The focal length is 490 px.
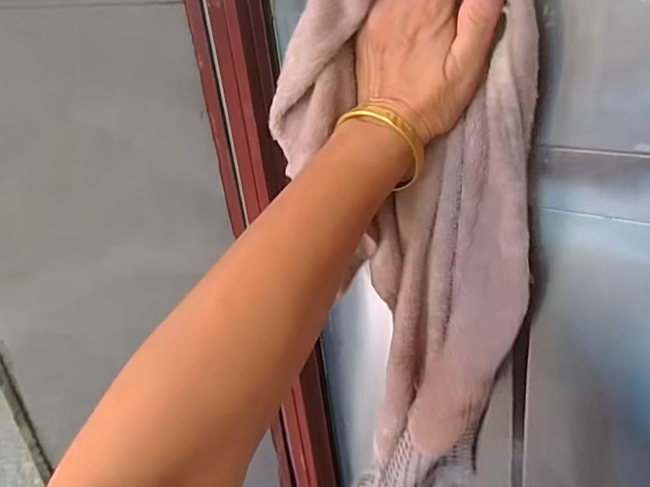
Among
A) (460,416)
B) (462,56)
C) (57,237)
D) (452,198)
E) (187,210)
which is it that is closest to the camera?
(462,56)

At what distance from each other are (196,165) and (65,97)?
111 millimetres

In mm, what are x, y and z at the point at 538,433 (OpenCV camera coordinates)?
(162, 143, 359)

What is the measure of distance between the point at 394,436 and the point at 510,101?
29.8cm

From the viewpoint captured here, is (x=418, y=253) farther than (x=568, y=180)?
Yes

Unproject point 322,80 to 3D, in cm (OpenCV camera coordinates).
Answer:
(0.0, -10.2, 30.1)

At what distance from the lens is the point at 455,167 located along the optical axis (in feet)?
0.98

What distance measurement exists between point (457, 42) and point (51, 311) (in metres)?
0.35

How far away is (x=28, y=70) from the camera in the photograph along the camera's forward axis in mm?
350

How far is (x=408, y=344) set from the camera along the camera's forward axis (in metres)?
0.36

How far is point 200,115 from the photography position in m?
0.44

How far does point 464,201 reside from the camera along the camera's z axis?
11.94 inches

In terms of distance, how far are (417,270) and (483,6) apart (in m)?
0.17

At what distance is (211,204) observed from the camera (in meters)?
0.46

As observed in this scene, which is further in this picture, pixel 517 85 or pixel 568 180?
pixel 568 180

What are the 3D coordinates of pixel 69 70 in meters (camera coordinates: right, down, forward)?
(-0.179, -0.125, 0.366)

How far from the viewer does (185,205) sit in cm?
44.7

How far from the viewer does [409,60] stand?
0.866ft

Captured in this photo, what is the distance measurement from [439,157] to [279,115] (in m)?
0.11

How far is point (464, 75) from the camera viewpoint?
25.4 cm

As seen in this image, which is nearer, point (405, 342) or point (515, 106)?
point (515, 106)

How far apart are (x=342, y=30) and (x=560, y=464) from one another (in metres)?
0.34

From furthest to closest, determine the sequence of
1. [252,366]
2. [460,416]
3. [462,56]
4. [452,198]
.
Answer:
[460,416], [452,198], [462,56], [252,366]
